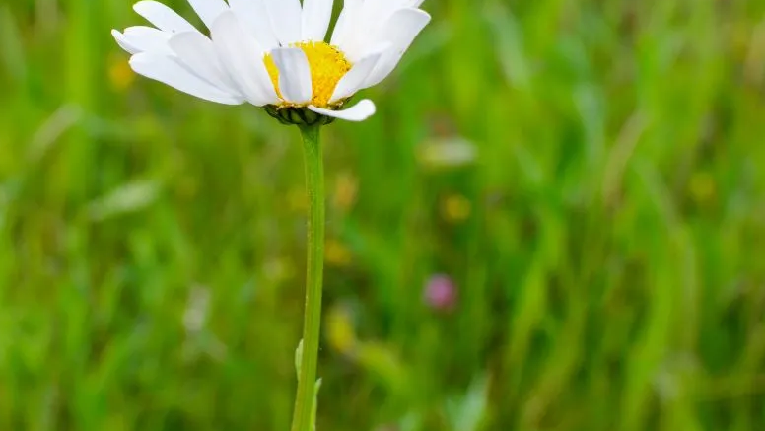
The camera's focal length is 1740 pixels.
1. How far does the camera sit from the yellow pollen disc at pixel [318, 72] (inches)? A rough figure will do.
Maybe 10 inches.
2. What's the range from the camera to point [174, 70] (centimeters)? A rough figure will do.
25 centimeters.
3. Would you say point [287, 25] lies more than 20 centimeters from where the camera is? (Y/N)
Y.
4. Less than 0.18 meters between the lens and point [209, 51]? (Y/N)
N.
